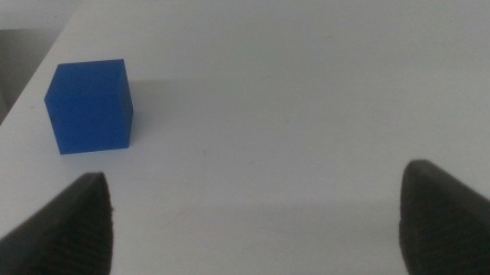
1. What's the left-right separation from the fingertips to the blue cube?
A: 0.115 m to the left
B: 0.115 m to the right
A: 0.115 m to the left
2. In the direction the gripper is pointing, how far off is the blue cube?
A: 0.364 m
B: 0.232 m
B: 0.232 m
